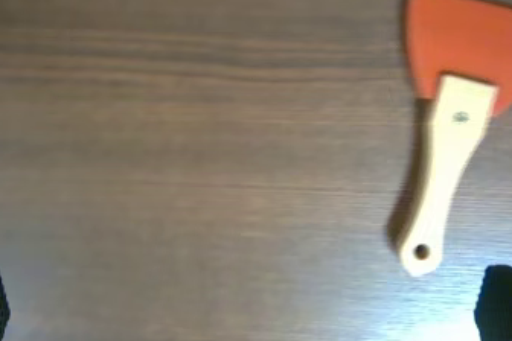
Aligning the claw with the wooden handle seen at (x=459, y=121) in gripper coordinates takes 14cm to the right and 7cm down.
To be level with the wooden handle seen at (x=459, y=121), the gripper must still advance 21cm.
